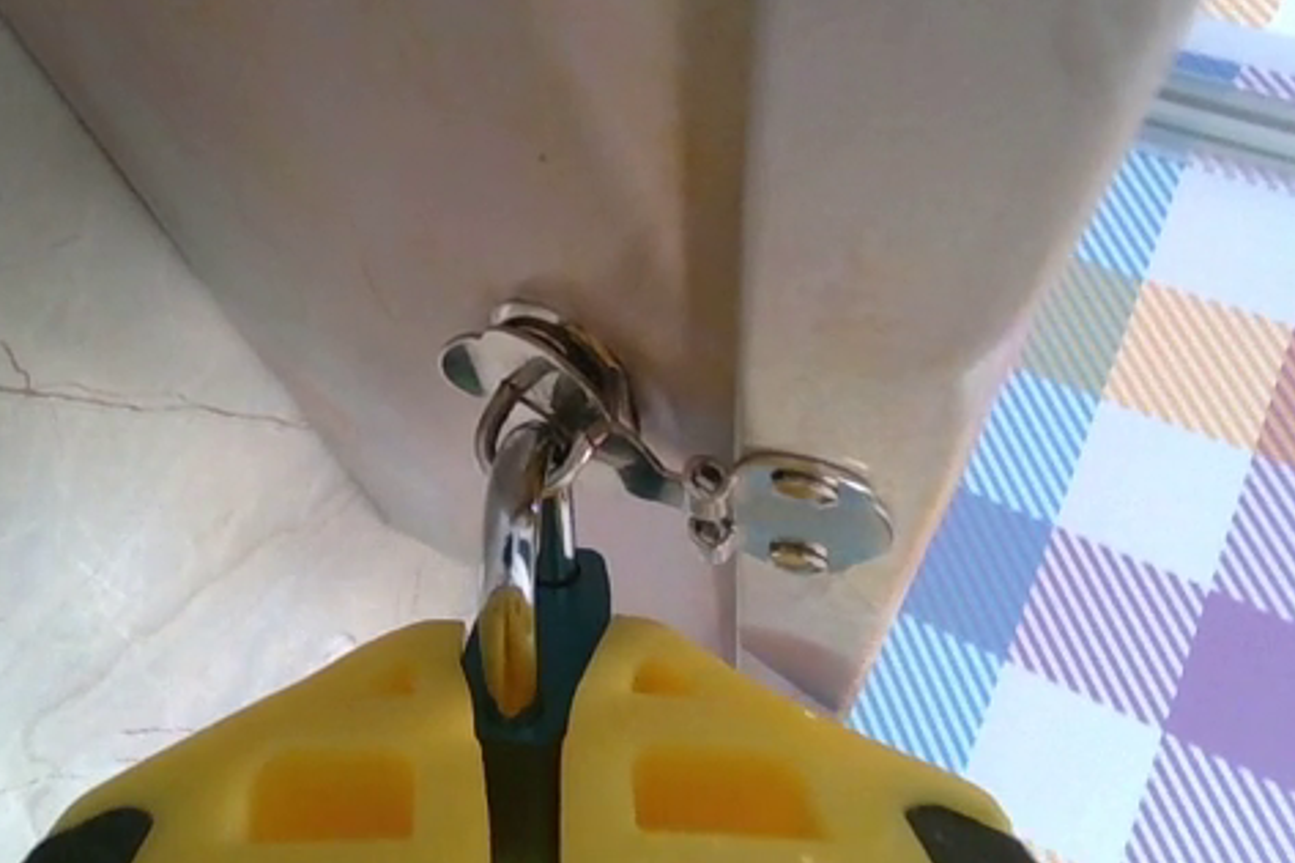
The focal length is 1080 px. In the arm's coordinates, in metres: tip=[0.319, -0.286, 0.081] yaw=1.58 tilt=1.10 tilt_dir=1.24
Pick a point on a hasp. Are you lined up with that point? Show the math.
Hasp: pixel (546, 368)
Spot straight below the gripper: (19, 435)
Offset right in the image ≈ 0.018 m
Offset up in the image ≈ 0.020 m
Image right, in the arm's axes = (cos(yaw), sin(yaw)) = (cos(1.58), sin(1.58)) = (-0.009, 1.000)
Image up, in the arm's axes = (-sin(yaw), cos(yaw)) = (-1.000, -0.009)
Move = offset right * image right + offset up * image up = 0.018 * (-0.009, 1.000) + 0.020 * (-1.000, -0.009) = (-0.020, 0.018) m
New position = tip + move = (0.319, -0.286) + (-0.020, 0.018) = (0.299, -0.268) m
Distance to move = sqrt((-0.020)^2 + 0.018^2) = 0.027 m
Lined up (within 0.02 m)? 0.027 >= 0.02, so no
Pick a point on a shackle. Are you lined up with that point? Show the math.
Shackle: pixel (513, 521)
Spot straight below the gripper: (19, 435)
Offset right in the image ≈ 0.007 m
Offset up in the image ≈ 0.013 m, ignoring height (the point only appears below the landing spot because of the viewpoint)
Image right, in the arm's axes = (cos(yaw), sin(yaw)) = (cos(1.58), sin(1.58)) = (-0.009, 1.000)
Image up, in the arm's axes = (-sin(yaw), cos(yaw)) = (-1.000, -0.009)
Move = offset right * image right + offset up * image up = 0.007 * (-0.009, 1.000) + 0.013 * (-1.000, -0.009) = (-0.013, 0.007) m
New position = tip + move = (0.319, -0.286) + (-0.013, 0.007) = (0.306, -0.279) m
Distance to move = sqrt((-0.013)^2 + 0.007^2) = 0.015 m
Lined up (within 0.02 m)? 0.015 < 0.02, so yes
